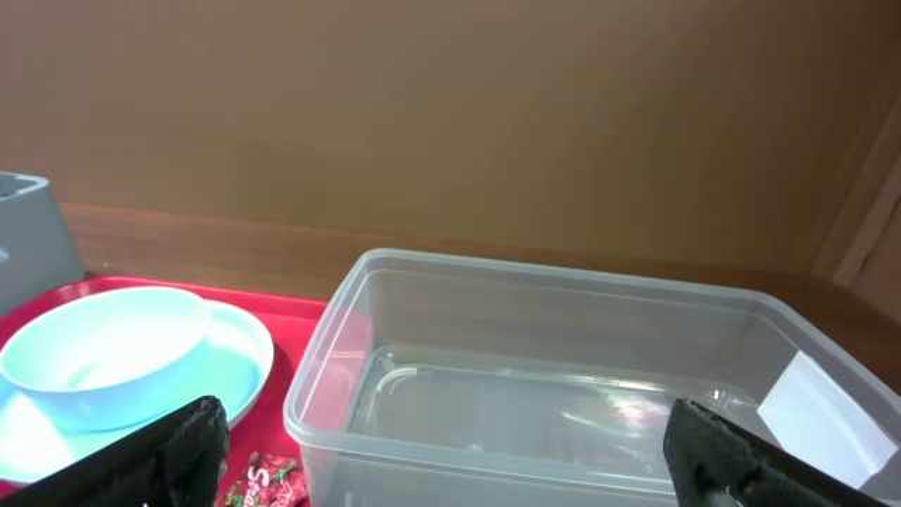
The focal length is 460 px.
Which side would I find the plate seen at (42,448) on relative to my fingers, left or right?
Left.

I need the distance between the fingertips and the small red printed snack wrapper seen at (271,486). No need to be exact.
About 22 centimetres.

Report the depth value at the plate seen at (42,448). No need to be exact.
About 28 centimetres.

